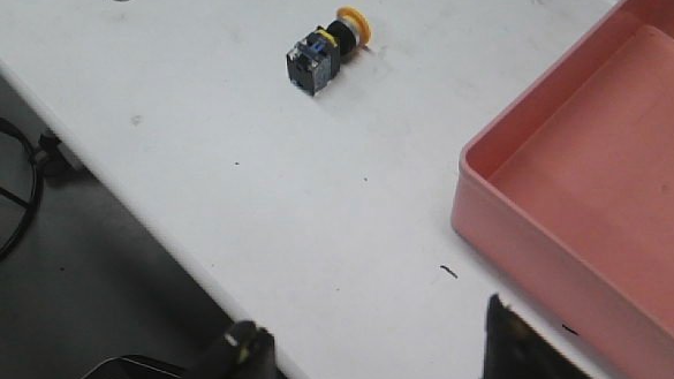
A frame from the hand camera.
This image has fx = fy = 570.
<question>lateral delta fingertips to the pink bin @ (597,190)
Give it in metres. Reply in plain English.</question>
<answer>In the left-right direction, the pink bin @ (597,190) is displaced from the claw by 0.185 metres to the right.</answer>
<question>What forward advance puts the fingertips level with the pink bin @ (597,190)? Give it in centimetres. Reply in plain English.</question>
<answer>Ignoring sideways offset, the pink bin @ (597,190) is ahead of the fingertips along the tool axis by 34.4 centimetres.</answer>
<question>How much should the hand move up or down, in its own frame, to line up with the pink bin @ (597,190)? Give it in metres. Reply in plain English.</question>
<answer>The TCP, moving up or down in the gripper's own frame to center on the pink bin @ (597,190), needs to go 0.083 metres down.</answer>
